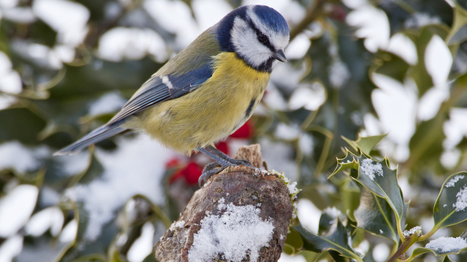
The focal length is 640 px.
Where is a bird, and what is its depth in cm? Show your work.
Pixel: (205, 87)
Edges: (54, 154), (285, 24)
Apparent size = sqrt((285 - 54)^2 + (154 - 24)^2) = 265 px
Real size: about 11.4 cm
Distance = focal length * real size / apparent size = 640 * 11.4 / 265 = 27.5 cm
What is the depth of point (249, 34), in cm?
28.0
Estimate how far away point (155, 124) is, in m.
0.28
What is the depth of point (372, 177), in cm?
20.7
